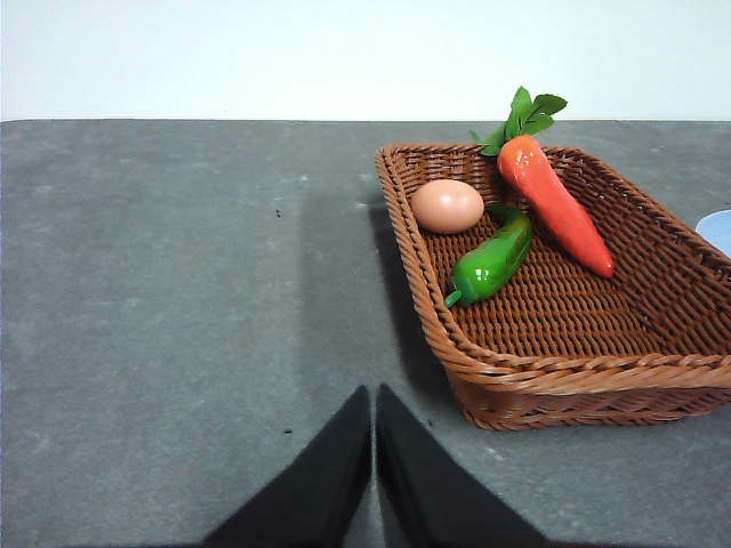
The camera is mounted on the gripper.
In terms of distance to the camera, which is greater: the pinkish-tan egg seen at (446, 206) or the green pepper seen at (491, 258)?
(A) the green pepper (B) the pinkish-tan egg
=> B
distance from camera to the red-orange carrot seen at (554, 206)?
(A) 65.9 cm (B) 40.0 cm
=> B
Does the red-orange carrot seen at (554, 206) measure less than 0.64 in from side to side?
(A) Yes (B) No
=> B
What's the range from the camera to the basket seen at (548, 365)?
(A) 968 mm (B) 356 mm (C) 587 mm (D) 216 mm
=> D
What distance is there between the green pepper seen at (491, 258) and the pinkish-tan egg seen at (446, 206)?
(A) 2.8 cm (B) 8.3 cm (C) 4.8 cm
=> B
